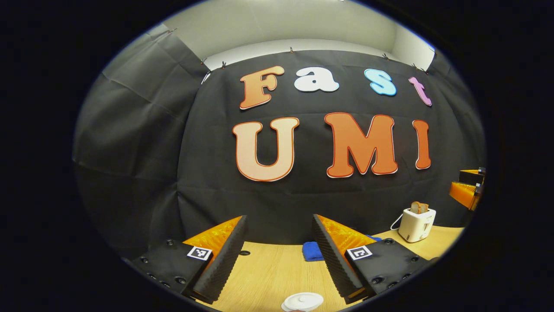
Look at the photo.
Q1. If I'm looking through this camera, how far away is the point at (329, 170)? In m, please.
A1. About 0.553 m from the camera.

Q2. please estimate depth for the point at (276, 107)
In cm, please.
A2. Maybe 62.6 cm.

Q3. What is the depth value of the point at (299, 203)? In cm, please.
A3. Maybe 56.9 cm.

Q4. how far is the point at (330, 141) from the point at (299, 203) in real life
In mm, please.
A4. The distance is about 335 mm.

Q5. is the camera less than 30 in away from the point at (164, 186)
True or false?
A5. true

